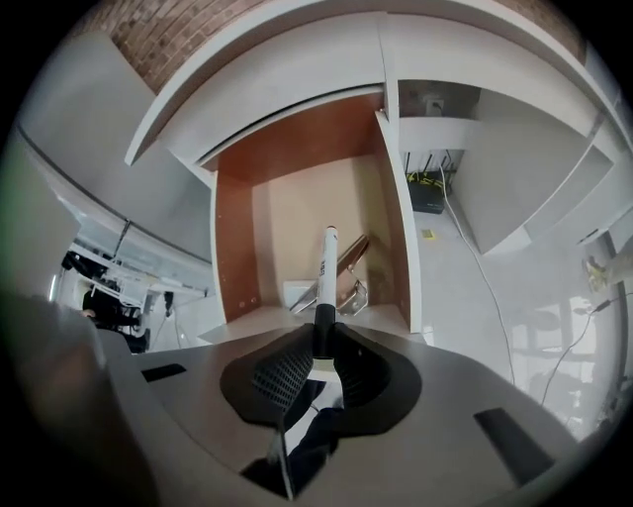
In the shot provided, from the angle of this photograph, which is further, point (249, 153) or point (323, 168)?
point (323, 168)

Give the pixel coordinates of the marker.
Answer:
[323, 278]

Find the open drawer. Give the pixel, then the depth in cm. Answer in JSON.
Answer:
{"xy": [235, 248], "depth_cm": 25.2}

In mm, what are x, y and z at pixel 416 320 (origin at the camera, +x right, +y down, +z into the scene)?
(100, 72, 136)

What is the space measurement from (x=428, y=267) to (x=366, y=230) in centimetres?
52.4

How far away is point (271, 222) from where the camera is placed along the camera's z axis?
29.0 cm

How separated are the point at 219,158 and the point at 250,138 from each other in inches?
2.78

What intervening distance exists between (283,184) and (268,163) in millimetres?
54

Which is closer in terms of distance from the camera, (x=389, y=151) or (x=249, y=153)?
(x=389, y=151)

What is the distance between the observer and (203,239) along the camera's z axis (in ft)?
1.78

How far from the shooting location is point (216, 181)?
21.5 centimetres

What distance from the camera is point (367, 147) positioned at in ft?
0.70

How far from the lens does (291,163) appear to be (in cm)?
24.6

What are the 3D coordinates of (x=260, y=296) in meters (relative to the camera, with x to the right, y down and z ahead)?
(-0.131, 0.093, 0.295)

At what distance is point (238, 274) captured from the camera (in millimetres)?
251

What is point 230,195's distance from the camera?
0.25 metres

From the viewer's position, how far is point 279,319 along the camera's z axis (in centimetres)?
22.9

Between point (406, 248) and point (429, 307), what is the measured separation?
1.887ft

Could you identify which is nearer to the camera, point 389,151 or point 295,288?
point 389,151
